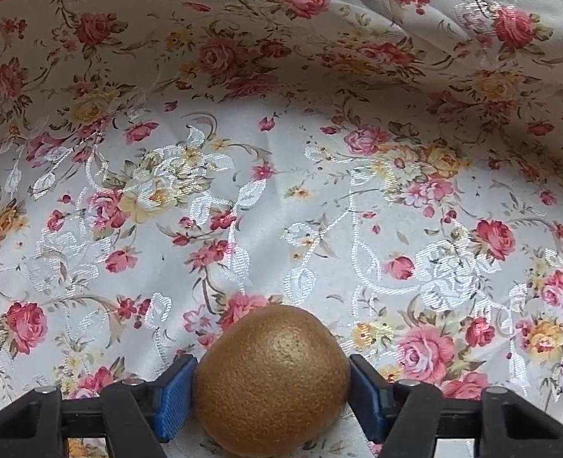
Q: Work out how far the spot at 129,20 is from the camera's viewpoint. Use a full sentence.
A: Measured from the camera, the spot at 129,20 is 20.4 cm away.
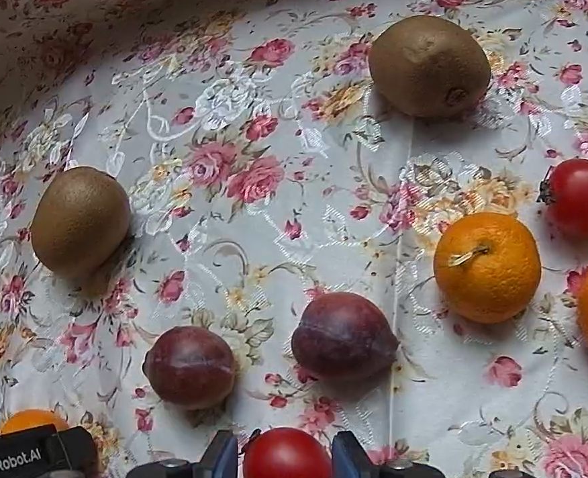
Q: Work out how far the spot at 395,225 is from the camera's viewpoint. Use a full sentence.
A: Measured from the camera, the spot at 395,225 is 21.6 cm away.
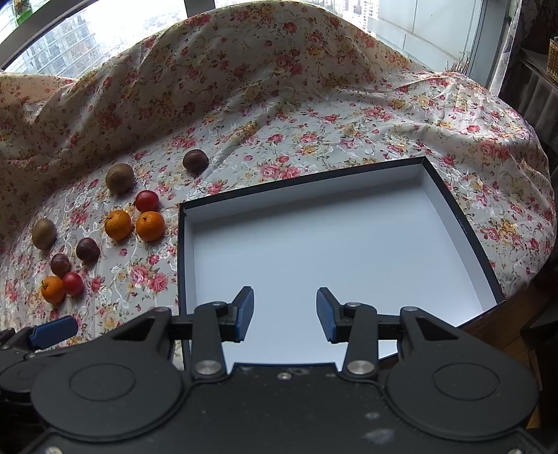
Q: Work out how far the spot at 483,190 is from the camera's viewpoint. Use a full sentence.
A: Measured from the camera, the spot at 483,190 is 32.5 cm away.
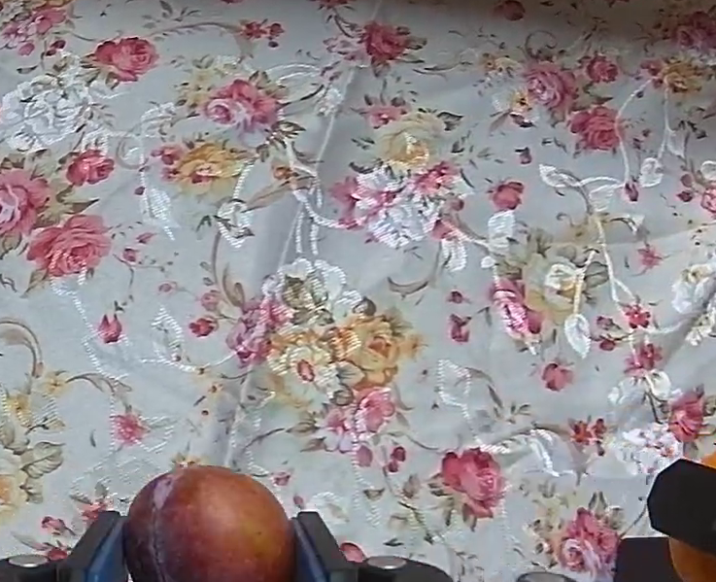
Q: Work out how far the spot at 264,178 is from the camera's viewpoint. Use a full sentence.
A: Measured from the camera, the spot at 264,178 is 27.2 cm away.
